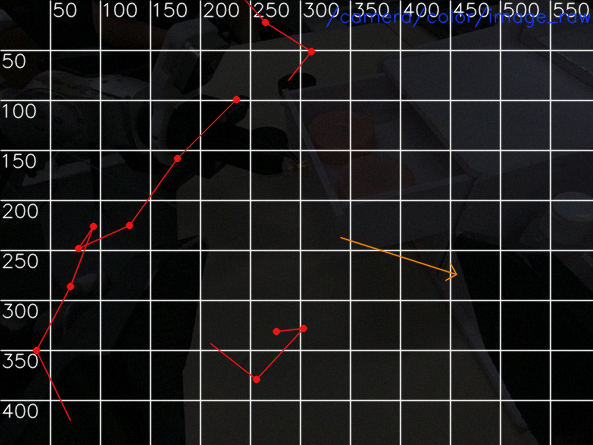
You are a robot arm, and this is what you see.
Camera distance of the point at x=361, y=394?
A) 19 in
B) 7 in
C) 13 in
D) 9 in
D) 9 in
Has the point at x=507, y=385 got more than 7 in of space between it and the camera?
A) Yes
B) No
B) No
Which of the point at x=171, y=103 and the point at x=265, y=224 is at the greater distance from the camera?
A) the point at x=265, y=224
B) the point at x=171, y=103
A) the point at x=265, y=224
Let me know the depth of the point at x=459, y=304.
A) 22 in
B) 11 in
B) 11 in
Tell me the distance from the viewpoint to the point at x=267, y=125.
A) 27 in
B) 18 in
B) 18 in
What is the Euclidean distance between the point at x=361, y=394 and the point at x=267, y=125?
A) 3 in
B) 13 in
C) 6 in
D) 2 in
B) 13 in
